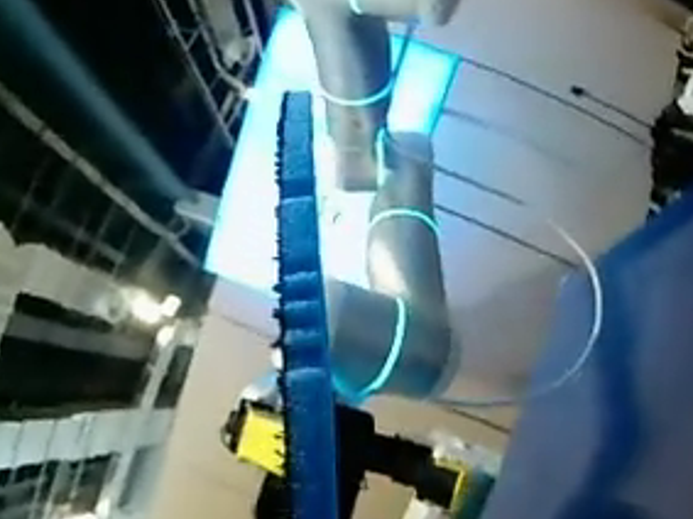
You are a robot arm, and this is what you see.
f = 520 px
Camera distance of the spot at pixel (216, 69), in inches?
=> About 266 inches.
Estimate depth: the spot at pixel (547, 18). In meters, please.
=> About 2.36 meters.
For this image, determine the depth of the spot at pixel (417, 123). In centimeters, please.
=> About 169 centimeters.
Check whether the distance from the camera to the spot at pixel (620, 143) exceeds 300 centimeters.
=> No.
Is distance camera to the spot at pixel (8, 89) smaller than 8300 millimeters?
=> Yes.
